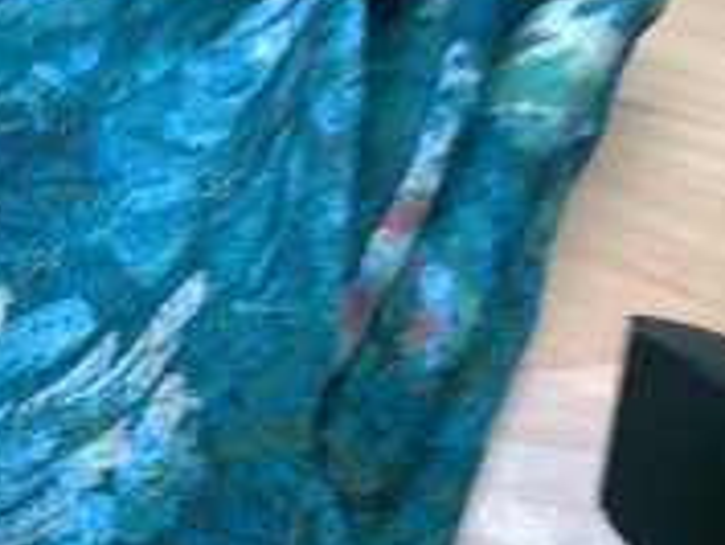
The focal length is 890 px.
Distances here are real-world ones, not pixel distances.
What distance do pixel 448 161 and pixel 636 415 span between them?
0.153 ft

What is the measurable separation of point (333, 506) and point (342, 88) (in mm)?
55

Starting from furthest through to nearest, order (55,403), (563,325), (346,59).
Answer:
(563,325)
(346,59)
(55,403)

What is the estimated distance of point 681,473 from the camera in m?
0.088

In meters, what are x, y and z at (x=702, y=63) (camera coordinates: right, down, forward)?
(0.062, -0.039, 0.184)

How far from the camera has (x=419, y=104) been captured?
0.127 meters

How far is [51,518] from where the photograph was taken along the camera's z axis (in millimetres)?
91

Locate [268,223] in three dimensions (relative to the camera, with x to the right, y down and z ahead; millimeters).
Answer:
(-12, -6, 115)

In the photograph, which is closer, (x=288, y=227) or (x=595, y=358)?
(x=288, y=227)

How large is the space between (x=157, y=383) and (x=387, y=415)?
0.096 ft

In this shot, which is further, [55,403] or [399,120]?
[399,120]

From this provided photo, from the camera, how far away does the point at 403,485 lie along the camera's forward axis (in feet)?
0.376

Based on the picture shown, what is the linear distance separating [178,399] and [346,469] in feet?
0.073

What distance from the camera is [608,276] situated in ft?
0.496

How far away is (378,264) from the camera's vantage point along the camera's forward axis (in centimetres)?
11.6

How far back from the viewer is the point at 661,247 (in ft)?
0.510

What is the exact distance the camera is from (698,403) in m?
0.086

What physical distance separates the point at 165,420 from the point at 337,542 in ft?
0.082

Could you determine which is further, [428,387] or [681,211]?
[681,211]

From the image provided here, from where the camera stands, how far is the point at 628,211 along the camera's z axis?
0.525 ft

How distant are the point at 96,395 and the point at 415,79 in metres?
0.062

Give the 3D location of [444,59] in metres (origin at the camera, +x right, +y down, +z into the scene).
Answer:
(0.011, -0.030, 0.130)

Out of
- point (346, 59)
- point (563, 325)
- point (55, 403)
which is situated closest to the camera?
point (55, 403)
